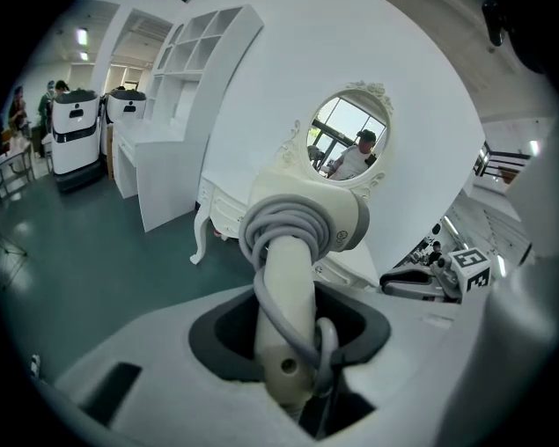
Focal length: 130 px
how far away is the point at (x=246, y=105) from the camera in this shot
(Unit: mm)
766 mm
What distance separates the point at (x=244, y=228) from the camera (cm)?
11.2 cm
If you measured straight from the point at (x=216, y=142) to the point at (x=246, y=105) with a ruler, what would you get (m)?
0.399 m
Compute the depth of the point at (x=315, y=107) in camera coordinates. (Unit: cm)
62.2 cm
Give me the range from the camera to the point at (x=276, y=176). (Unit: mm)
120 mm
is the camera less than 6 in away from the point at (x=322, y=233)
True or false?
true
